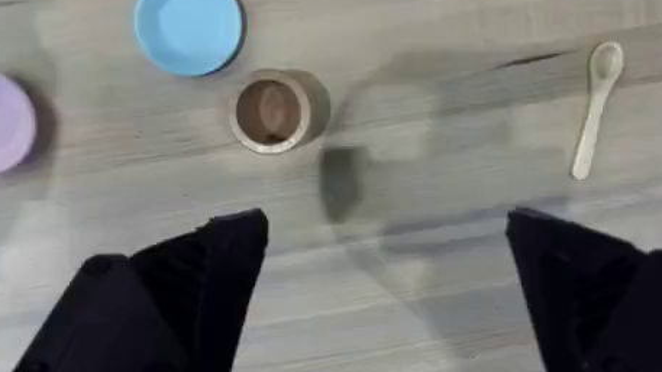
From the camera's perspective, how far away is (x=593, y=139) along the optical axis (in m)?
0.406

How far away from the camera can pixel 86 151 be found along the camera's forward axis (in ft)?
1.429

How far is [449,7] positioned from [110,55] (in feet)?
0.866

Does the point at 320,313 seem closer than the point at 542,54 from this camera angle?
No

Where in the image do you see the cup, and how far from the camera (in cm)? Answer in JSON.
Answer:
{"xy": [270, 112], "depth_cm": 38.9}

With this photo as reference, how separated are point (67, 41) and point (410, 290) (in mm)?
331

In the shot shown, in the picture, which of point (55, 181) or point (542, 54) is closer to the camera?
point (542, 54)

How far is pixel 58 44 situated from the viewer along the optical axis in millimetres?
427

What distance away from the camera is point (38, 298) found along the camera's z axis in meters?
0.452

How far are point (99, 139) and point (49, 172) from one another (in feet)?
0.156

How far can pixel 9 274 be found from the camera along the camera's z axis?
45.1 centimetres

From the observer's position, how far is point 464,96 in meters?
0.412

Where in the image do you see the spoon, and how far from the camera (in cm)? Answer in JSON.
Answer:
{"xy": [594, 109], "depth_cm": 40.3}

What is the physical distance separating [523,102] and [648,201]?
0.134 m

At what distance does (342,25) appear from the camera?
412mm

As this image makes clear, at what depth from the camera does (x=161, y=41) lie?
1.366ft

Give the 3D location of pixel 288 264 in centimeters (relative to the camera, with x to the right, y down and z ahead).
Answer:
(-3.3, 6.4, 43.7)

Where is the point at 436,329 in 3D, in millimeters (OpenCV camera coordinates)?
(88, 120, 436)
